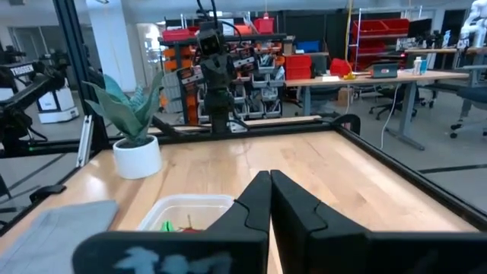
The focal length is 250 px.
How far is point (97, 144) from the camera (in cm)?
72.0
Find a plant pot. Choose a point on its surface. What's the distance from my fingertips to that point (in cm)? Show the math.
Where the fingertips would meet: at (268, 179), depth ≈ 10.9 cm
Plant pot: at (137, 155), depth ≈ 53.4 cm
Ahead = object depth - fingertip depth = 53.4 - 10.9 = 42.5 cm
Right of the fingertips ≈ -24.4 cm
Down from the fingertips ≈ 2.0 cm
Total distance = √(ahead² + right² + down²) = √(42.5² + (-24.4)² + 2.0²) = 49.0 cm
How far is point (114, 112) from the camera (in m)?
0.483
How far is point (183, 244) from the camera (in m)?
0.035
